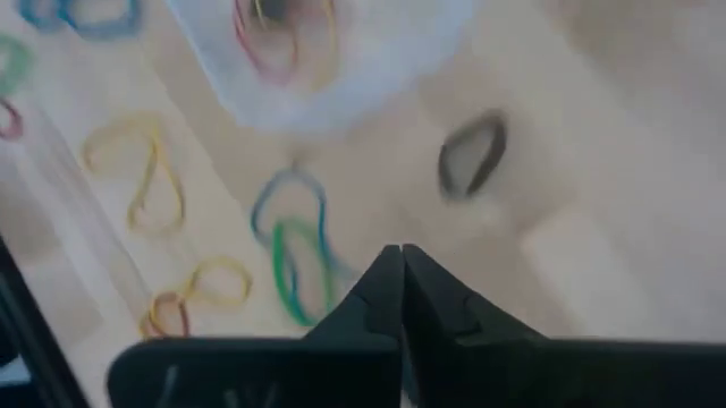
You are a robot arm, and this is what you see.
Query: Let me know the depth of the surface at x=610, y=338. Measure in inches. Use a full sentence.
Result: The photo places the surface at x=610, y=338 at a depth of 8.4 inches.
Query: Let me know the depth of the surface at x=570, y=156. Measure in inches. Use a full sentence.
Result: The photo places the surface at x=570, y=156 at a depth of 8.6 inches.
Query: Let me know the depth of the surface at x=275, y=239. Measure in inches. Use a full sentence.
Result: The photo places the surface at x=275, y=239 at a depth of 9.9 inches.
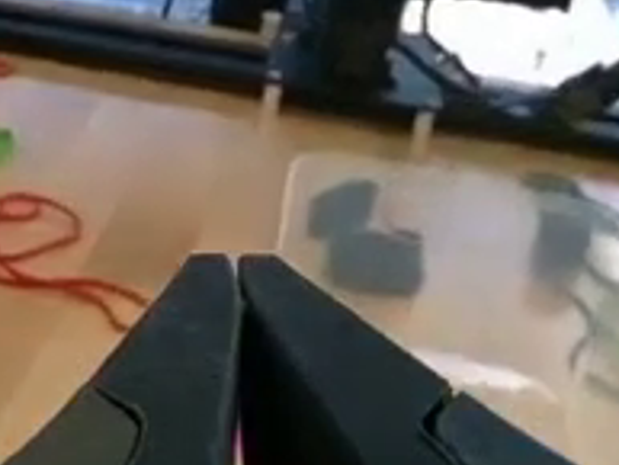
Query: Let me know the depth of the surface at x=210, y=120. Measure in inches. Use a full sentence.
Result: The photo places the surface at x=210, y=120 at a depth of 27.7 inches.
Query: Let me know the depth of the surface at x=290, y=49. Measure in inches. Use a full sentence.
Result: The photo places the surface at x=290, y=49 at a depth of 31.1 inches.
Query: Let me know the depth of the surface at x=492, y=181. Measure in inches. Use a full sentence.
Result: The photo places the surface at x=492, y=181 at a depth of 27.3 inches.
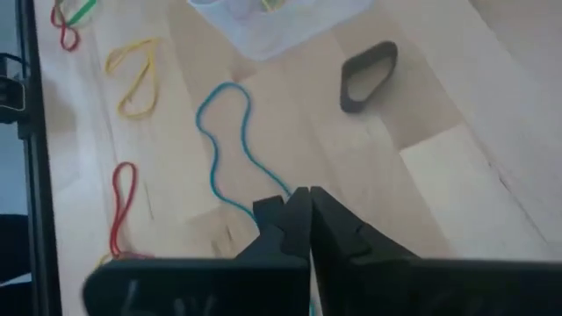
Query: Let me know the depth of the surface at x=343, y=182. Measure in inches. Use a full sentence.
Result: The photo places the surface at x=343, y=182 at a depth of 8.1 inches.
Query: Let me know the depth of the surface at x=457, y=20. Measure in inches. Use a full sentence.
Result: The photo places the surface at x=457, y=20 at a depth of 8.1 inches.
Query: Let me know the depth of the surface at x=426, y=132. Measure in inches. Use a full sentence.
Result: The photo places the surface at x=426, y=132 at a depth of 7.7 inches.
